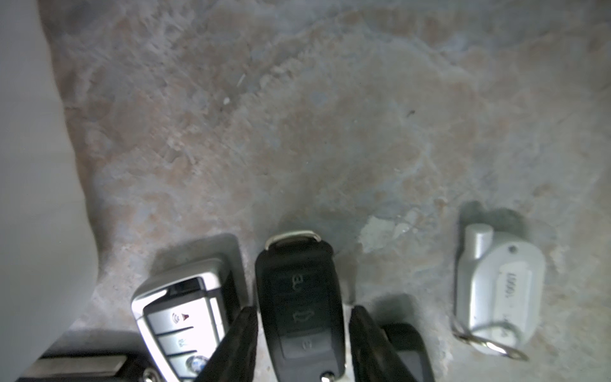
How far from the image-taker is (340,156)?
0.086 metres

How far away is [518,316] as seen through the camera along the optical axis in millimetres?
88

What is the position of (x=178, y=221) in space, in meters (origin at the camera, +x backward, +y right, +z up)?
(-0.090, -0.052, -0.011)

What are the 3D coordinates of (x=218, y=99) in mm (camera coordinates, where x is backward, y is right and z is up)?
(-79, -31, 33)

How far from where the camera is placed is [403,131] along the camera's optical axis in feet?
0.276

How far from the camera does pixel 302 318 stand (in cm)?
8.1

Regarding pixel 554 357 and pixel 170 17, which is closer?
pixel 170 17

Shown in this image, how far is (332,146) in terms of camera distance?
0.279ft

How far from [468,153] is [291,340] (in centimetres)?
9.9

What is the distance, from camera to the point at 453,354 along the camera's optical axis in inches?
4.43

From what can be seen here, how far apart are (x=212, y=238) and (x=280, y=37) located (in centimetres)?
7.8

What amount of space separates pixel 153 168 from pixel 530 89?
14.8 centimetres

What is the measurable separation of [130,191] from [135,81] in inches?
1.54

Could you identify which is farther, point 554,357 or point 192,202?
point 554,357

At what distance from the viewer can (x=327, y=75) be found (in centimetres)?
7.9

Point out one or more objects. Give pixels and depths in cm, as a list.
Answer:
- silver fob (185, 310): 8.7 cm
- grey tag (496, 290): 8.6 cm
- dark fob (408, 344): 9.3 cm

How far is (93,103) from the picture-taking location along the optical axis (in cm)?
7.8
